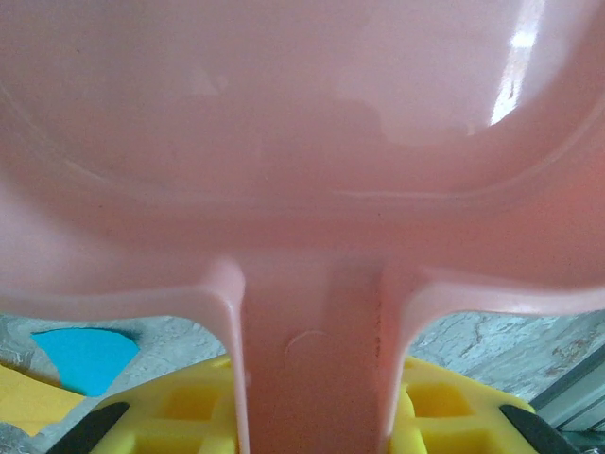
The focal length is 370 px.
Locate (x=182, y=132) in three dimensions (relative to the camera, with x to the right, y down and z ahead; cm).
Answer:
(-2.7, -2.0, 7.9)

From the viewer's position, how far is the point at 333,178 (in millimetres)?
83

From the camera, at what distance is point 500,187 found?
0.080 meters

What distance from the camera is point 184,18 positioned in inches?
2.83

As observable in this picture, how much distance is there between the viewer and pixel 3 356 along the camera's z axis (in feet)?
0.444

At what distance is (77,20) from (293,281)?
0.066 metres

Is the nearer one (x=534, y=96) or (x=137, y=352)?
(x=534, y=96)

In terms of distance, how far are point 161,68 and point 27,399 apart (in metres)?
0.154

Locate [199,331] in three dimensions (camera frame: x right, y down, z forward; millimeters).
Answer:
(-40, 39, 139)

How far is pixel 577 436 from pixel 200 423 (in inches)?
12.37

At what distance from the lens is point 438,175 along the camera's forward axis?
0.083 meters

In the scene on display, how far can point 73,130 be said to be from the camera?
78 millimetres

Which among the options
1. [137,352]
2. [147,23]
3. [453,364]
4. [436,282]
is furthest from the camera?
[453,364]

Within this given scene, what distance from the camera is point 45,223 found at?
2.50 inches

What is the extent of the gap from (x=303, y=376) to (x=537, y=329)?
0.152 metres

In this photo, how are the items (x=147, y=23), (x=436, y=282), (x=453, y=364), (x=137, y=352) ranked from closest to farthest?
(x=436, y=282), (x=147, y=23), (x=137, y=352), (x=453, y=364)

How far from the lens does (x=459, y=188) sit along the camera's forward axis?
0.270ft

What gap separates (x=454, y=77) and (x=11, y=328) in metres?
0.157

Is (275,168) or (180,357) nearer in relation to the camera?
(275,168)

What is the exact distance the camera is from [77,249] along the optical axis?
5.9 centimetres

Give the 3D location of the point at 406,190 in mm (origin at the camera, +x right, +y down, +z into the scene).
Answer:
(22, -8, 83)

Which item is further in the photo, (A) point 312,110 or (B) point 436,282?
(A) point 312,110

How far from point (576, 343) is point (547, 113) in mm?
150
